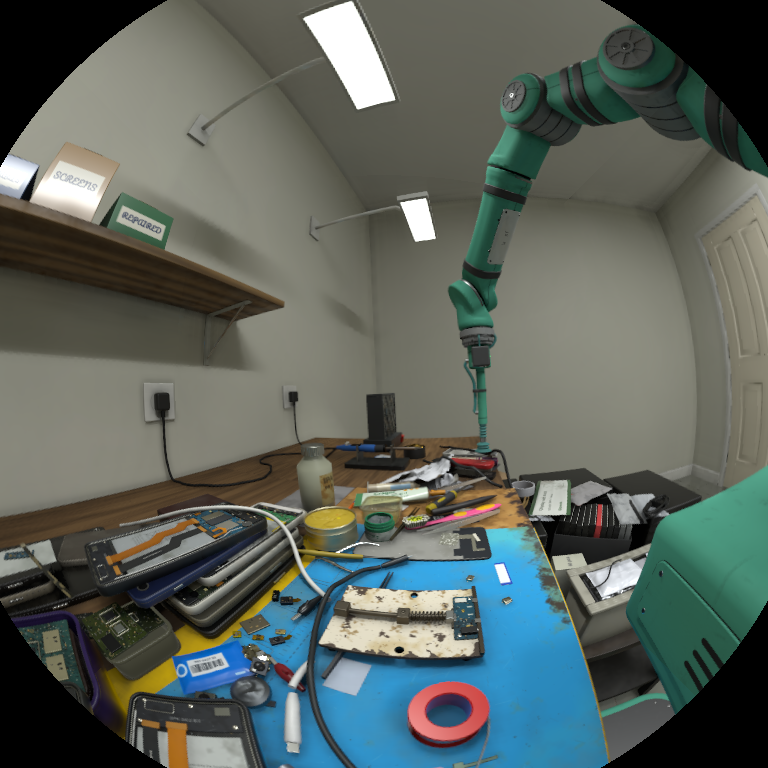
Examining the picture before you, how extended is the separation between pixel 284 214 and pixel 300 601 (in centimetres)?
121.5

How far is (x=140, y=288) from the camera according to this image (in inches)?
13.89

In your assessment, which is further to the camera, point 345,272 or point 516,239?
point 516,239

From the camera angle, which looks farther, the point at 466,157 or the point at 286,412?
the point at 466,157

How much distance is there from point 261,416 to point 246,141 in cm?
104.8

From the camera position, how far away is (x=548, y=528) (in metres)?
0.540

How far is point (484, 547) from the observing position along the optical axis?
0.236 meters

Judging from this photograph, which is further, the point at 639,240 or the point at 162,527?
the point at 639,240

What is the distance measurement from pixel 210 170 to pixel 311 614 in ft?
3.378

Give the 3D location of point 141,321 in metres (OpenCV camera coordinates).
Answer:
(-0.532, -0.137, 0.400)

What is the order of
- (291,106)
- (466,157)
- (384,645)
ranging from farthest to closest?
(466,157), (291,106), (384,645)

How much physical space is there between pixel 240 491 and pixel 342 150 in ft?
6.262

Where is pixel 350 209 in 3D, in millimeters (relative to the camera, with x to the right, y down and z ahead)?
(-241, -1257, 1620)

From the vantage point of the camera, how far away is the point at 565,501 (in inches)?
18.88

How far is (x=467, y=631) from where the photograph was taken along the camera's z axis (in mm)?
113

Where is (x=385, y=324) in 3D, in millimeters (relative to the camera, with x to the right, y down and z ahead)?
(11, -448, 1969)

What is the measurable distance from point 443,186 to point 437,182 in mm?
71

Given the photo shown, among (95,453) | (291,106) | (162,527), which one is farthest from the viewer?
(291,106)

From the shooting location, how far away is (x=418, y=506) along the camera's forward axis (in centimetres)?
37.7

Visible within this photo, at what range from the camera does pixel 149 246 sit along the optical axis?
26.1cm

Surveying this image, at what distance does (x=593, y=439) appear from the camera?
1501 millimetres

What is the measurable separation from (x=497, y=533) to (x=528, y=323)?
5.812 feet

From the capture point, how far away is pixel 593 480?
57.0 centimetres
